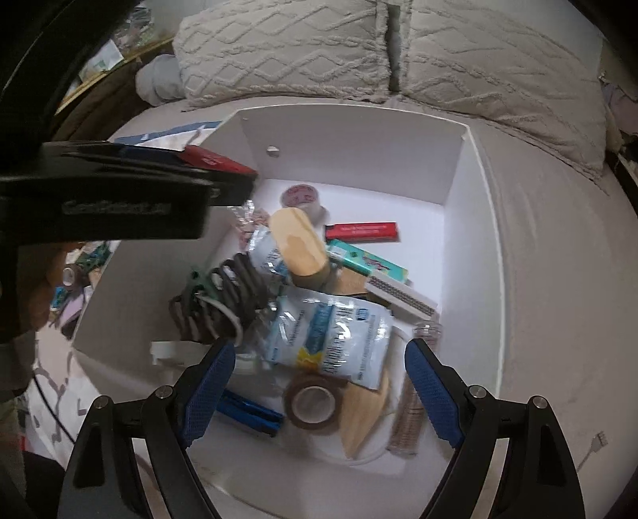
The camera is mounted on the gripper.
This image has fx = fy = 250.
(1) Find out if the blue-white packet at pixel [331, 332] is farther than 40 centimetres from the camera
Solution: no
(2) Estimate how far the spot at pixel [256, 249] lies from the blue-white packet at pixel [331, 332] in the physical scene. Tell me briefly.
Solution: Somewhere around 12.4 centimetres.
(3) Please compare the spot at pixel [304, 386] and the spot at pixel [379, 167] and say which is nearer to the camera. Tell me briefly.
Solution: Closer: the spot at pixel [304, 386]
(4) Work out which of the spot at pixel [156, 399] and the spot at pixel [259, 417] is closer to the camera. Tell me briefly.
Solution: The spot at pixel [156, 399] sits closer.
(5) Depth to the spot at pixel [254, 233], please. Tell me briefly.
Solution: It's 26.4 centimetres away.
